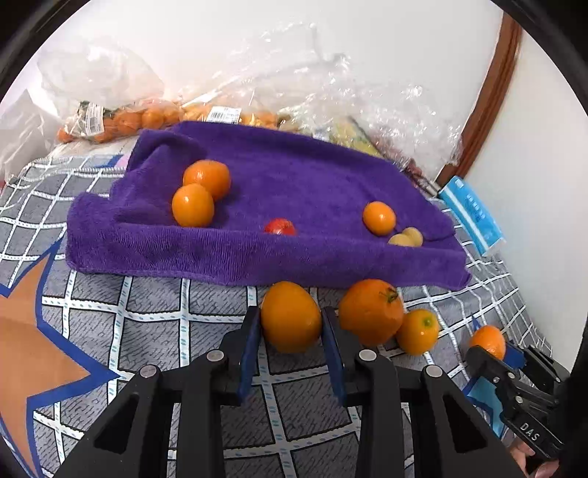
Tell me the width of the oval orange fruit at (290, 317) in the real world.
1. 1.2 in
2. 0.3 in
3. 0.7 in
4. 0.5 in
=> 1. 1.2 in
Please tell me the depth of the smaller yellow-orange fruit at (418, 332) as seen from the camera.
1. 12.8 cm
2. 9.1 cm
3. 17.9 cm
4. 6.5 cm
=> 1. 12.8 cm
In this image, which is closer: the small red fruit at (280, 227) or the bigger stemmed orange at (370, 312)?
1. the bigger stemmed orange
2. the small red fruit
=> 1. the bigger stemmed orange
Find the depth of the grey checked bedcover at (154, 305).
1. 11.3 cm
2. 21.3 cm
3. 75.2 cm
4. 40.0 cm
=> 1. 11.3 cm
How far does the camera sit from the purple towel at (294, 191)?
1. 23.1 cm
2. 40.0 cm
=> 1. 23.1 cm
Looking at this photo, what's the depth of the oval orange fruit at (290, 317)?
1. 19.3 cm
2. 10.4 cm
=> 2. 10.4 cm
